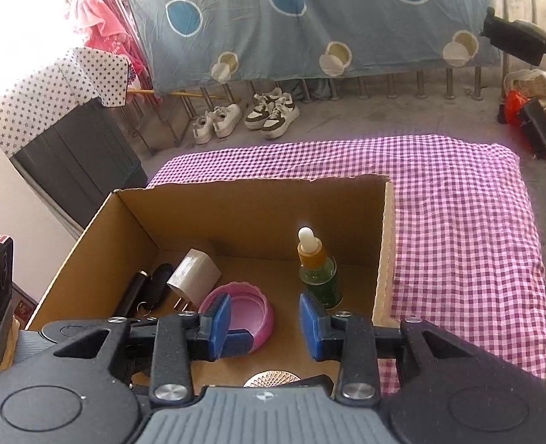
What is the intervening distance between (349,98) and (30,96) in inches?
52.50

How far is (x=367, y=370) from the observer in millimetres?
65

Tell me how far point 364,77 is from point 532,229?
1.257 metres

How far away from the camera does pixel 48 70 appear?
0.841 meters

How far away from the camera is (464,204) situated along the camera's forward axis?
30.1 cm

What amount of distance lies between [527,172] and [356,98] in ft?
2.762

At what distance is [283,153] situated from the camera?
47.0cm

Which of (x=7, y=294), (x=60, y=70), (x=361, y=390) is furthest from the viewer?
(x=60, y=70)

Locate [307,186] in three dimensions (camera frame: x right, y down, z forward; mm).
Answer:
(26, -27, 246)

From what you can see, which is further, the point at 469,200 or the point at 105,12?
the point at 105,12

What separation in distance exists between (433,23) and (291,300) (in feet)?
4.102

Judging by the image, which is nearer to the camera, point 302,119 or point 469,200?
point 469,200

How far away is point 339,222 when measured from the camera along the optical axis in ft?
0.860

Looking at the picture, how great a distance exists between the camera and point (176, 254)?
0.381 meters

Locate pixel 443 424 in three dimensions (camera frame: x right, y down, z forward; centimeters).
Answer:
(3.1, 3.6, 4.3)

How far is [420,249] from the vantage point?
292 millimetres

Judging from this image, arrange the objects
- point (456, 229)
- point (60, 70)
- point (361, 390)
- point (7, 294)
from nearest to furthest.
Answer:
1. point (361, 390)
2. point (7, 294)
3. point (456, 229)
4. point (60, 70)

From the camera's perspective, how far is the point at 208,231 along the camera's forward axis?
331 millimetres

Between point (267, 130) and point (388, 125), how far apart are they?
506mm

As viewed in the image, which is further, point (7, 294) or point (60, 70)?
point (60, 70)

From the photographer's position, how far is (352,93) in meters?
1.397

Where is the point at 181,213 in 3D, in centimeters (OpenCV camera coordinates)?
(-9.4, -0.9, 32.4)

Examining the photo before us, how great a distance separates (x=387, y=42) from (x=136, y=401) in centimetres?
139.8
